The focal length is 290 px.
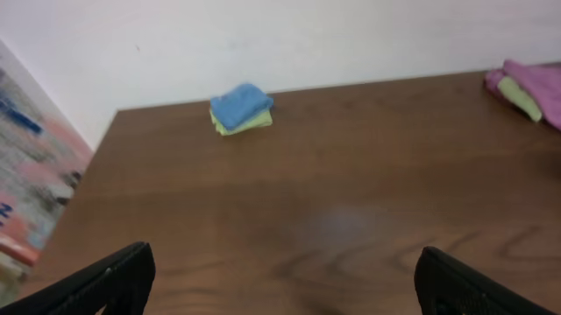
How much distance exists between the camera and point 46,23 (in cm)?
76.0

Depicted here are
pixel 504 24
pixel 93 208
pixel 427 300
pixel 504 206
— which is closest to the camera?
pixel 427 300

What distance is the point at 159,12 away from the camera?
2.482ft

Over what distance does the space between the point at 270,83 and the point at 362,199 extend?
1.662 ft

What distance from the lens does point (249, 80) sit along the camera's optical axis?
910mm

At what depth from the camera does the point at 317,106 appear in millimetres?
823

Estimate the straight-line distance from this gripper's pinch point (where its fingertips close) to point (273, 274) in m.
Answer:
0.45

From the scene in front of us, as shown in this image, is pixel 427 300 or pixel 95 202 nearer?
pixel 427 300

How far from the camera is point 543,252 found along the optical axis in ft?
1.61

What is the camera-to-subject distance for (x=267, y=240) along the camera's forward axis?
1.828 ft

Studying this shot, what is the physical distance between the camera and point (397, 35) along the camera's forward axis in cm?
83.2

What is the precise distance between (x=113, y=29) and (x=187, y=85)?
24.2 cm

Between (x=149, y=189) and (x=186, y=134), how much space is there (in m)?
0.19

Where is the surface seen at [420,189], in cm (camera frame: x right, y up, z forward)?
(29.2, -6.6, 60.1)

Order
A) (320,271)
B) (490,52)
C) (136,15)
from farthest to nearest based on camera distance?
(490,52)
(136,15)
(320,271)

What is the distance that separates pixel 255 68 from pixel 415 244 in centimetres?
65.5

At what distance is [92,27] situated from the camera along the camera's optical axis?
77.3 centimetres

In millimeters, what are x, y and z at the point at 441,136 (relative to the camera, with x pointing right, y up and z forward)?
(391, 53, 697)

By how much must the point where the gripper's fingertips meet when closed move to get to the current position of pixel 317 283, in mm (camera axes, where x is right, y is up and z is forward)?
(62, -184, 398)

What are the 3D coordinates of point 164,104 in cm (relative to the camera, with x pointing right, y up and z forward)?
(-37.7, 17.2, 90.7)

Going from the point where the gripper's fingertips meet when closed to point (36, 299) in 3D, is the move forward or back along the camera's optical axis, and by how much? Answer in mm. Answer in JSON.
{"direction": "back", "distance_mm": 37}

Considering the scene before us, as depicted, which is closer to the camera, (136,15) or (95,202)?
(95,202)

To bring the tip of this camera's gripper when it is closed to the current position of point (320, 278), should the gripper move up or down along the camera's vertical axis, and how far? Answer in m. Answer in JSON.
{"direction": "down", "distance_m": 0.178}

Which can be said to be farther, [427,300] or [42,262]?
[42,262]

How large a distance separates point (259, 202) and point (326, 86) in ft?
1.52

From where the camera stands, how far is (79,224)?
0.62 meters

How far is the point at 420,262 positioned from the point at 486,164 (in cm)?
67.2
